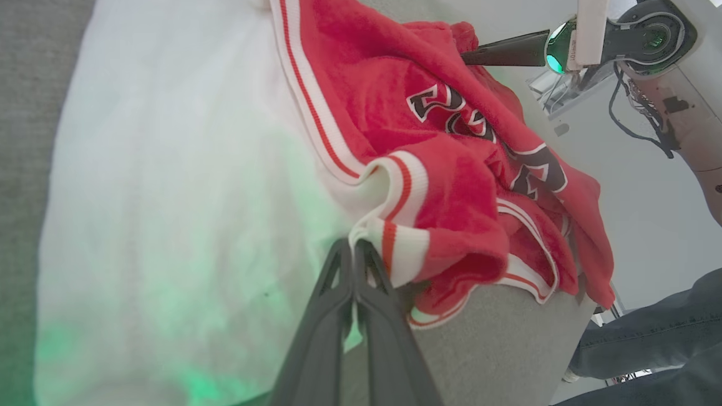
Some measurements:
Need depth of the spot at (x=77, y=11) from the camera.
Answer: 4.0 inches
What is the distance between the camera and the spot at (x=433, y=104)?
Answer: 7.7 inches
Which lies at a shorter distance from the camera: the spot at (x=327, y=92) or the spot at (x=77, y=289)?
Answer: the spot at (x=77, y=289)
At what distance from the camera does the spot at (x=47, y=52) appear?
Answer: 3.6 inches
